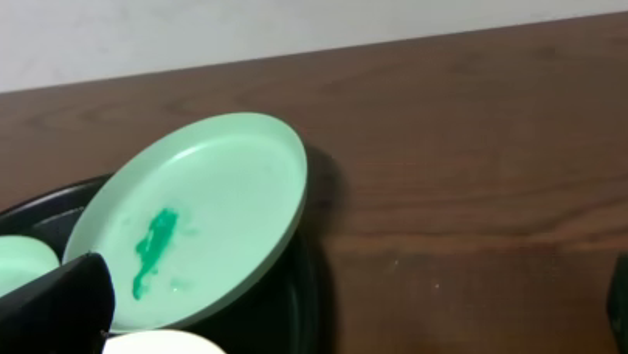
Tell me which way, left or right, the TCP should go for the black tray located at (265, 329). left
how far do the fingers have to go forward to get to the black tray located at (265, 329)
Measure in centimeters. 13.5
